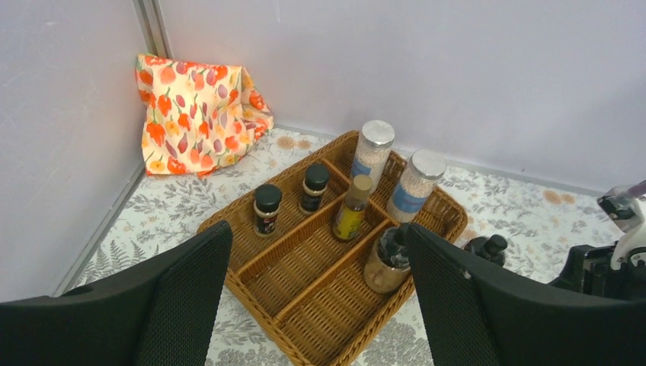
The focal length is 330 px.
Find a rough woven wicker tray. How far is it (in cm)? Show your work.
Position in the image: (295, 274)
Edge pixels: (284, 171), (380, 328)
Span in pixels = √((380 − 284)² + (328 − 171)²) = 184 px
Physical span ≈ 30.2 cm
Depth = focal length × physical span / span in pixels = 330 × 30.2 / 184 = 54.2 cm
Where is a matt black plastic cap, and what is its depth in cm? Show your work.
Position in the image: (267, 192)
Edge pixels: (268, 184), (268, 212)
Span in pixels = 212 − 184 = 28 px
Physical span ≈ 4.3 cm
Depth = focal length × physical span / span in pixels = 330 × 4.3 / 28 = 50.7 cm
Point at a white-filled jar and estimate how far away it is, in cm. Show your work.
Position in the image: (371, 154)
Edge pixels: (356, 150), (386, 160)
Span in pixels = √((386 − 356)² + (160 − 150)²) = 32 px
Physical span ≈ 5.6 cm
Depth = focal length × physical span / span in pixels = 330 × 5.6 / 32 = 57.7 cm
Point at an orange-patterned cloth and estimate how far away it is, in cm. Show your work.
Position in the image: (209, 117)
Edge pixels: (147, 114), (272, 118)
Span in pixels = √((272 − 147)² + (118 − 114)²) = 125 px
Physical span ≈ 25.0 cm
Depth = focal length × physical span / span in pixels = 330 × 25.0 / 125 = 66.0 cm
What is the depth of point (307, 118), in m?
0.744
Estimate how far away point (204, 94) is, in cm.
60.0
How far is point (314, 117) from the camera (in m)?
0.739
